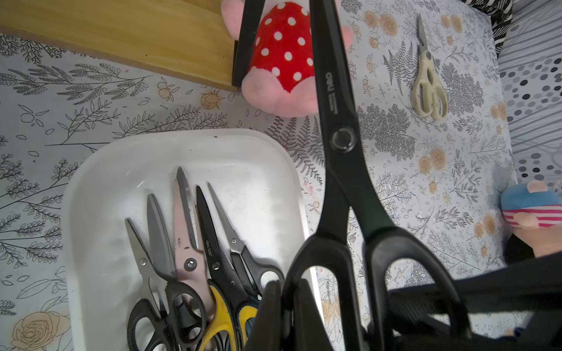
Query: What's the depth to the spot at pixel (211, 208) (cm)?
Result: Approx. 21.2 cm
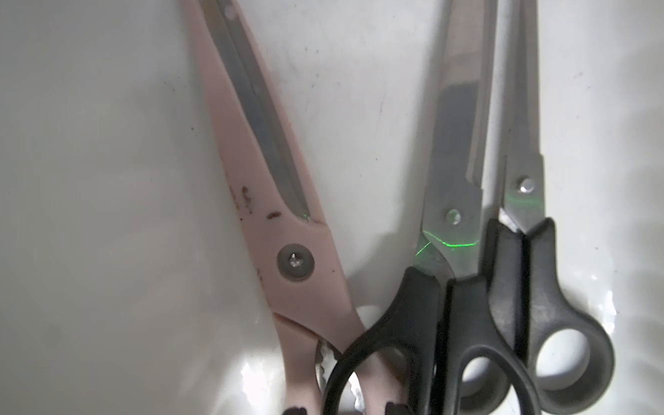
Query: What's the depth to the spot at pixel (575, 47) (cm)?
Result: Approx. 9.7 cm
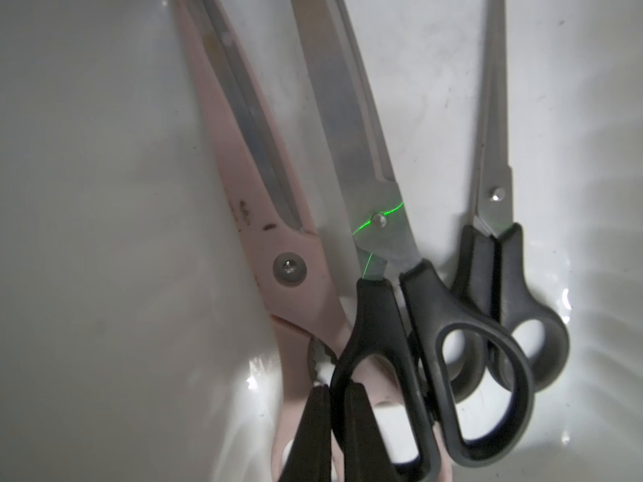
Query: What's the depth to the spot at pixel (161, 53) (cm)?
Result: Approx. 8.5 cm
